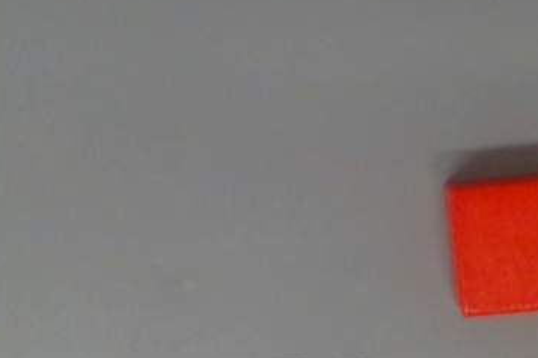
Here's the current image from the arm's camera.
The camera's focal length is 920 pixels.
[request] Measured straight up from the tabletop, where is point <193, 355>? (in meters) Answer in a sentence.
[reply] Point <193, 355> is 0.000 m above the tabletop.
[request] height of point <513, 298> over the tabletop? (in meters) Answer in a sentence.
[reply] Relative to the tabletop, the height of point <513, 298> is 0.020 m.
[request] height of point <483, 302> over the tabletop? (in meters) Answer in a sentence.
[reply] Point <483, 302> is 0.020 m above the tabletop.
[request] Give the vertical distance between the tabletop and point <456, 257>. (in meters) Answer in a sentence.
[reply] Measured up from the tabletop, point <456, 257> is at 0.017 m.
